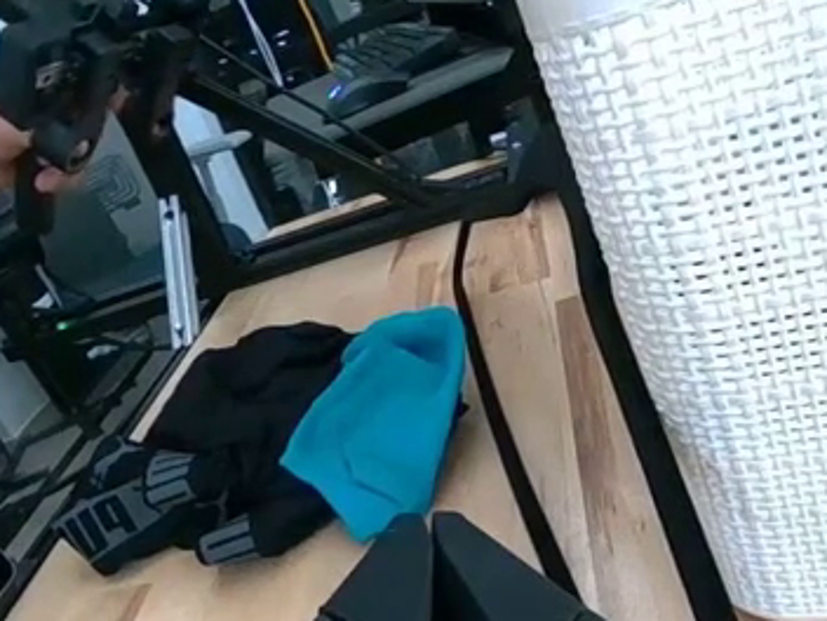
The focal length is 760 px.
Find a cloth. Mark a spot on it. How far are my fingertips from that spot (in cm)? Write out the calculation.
Where the fingertips would meet: at (435, 541), depth ≈ 10.9 cm
Cloth: at (367, 443), depth ≈ 37.9 cm
Ahead = object depth - fingertip depth = 37.9 - 10.9 = 27.0 cm
Right of the fingertips ≈ -0.8 cm
Down from the fingertips ≈ -0.3 cm
Total distance = √(ahead² + right² + down²) = √(27.0² + (-0.8)² + (-0.3)²) = 27.0 cm
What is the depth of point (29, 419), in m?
2.762
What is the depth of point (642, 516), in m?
0.312
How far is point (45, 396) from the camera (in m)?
2.823
